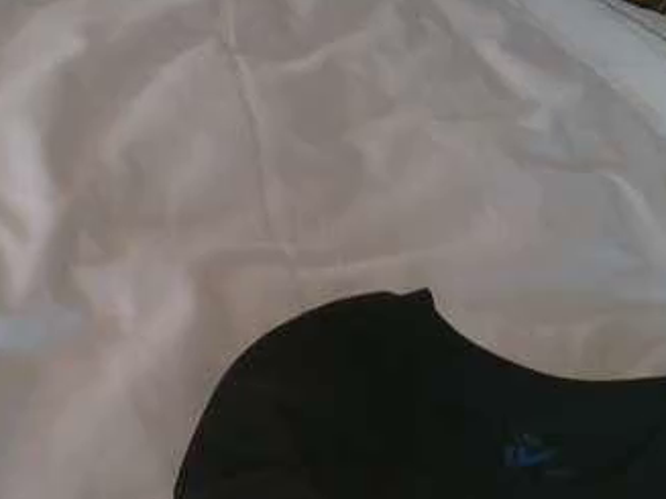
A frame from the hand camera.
the spot at (x=575, y=371) camera range:
45.6 centimeters.
the spot at (x=424, y=9) minus the spot at (x=557, y=186) depth:
40.6 centimeters.
the spot at (x=56, y=227) camera range:
33.3 centimeters.
nearest pick (the spot at (x=650, y=174), the spot at (x=357, y=106)):
The spot at (x=357, y=106).
viewer distance to the spot at (x=512, y=220):
58.7 centimeters.
